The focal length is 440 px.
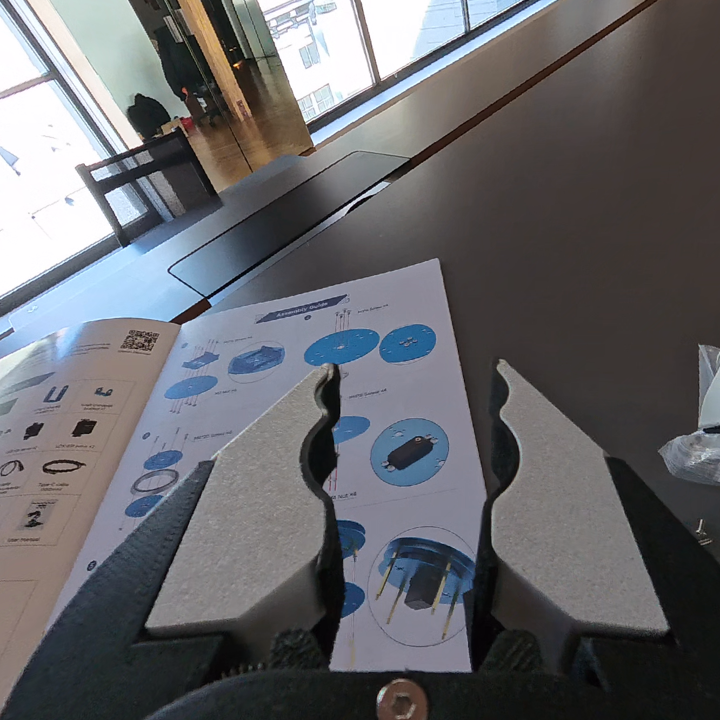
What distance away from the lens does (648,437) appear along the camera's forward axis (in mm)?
173

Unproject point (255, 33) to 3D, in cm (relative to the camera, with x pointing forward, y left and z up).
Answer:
(272.6, 53.5, 177.3)

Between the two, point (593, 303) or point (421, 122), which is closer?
point (593, 303)

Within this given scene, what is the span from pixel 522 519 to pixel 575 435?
3.0cm

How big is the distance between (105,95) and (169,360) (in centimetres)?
275.4

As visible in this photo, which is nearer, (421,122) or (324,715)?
(324,715)

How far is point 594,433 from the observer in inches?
7.24

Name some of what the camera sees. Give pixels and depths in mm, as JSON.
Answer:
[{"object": "open white assembly booklet", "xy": [402, 334], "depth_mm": 278}]

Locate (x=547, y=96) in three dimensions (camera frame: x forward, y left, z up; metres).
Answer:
(0.484, -0.208, 0.282)

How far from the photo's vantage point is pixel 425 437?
0.706 ft

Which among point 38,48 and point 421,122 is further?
point 38,48

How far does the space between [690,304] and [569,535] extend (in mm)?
215

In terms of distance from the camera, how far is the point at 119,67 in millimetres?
2426

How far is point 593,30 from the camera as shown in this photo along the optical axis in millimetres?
593

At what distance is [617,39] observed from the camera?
54.6 centimetres

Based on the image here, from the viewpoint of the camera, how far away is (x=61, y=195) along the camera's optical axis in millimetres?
3044

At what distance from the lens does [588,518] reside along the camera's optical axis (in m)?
0.071

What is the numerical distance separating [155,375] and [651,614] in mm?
332
